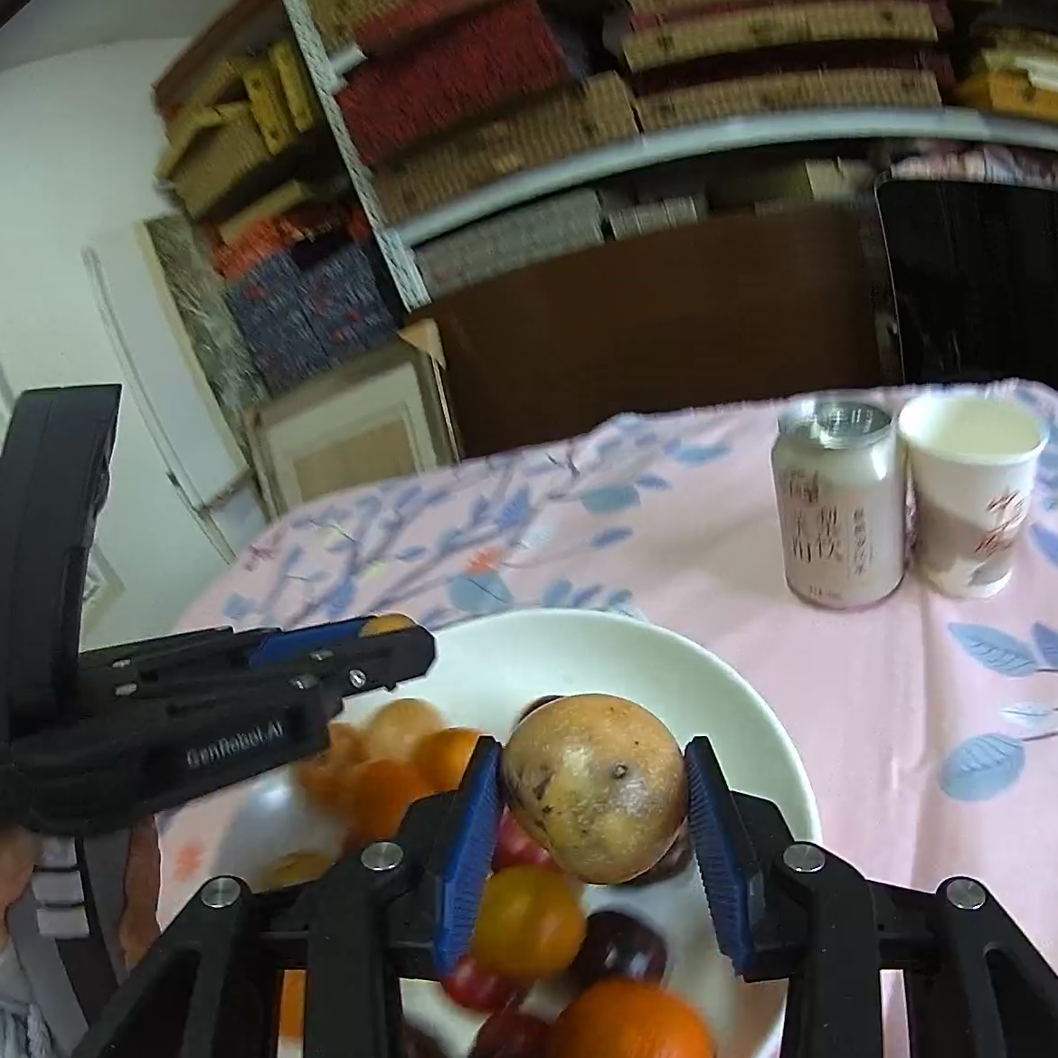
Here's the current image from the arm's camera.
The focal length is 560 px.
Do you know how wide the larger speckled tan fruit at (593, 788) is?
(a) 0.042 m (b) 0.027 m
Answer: (a)
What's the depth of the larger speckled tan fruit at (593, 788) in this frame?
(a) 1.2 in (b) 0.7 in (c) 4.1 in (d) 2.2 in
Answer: (c)
